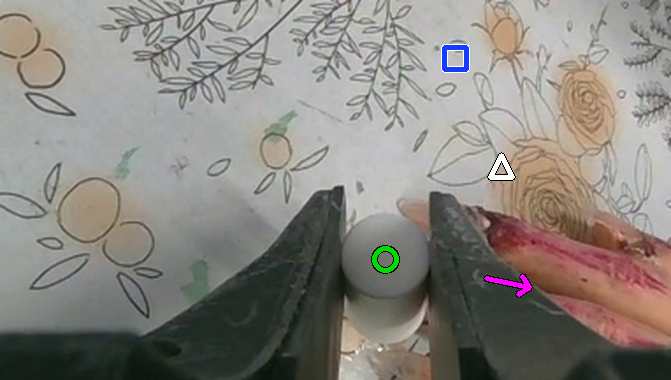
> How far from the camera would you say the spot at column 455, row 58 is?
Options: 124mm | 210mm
210mm
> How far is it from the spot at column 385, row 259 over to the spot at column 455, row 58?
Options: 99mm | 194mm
99mm
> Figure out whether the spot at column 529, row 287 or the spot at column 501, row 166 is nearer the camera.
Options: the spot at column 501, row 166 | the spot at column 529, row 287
the spot at column 529, row 287
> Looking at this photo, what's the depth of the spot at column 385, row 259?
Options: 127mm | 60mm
127mm
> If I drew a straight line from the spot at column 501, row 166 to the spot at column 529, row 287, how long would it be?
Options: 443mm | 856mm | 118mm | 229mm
118mm
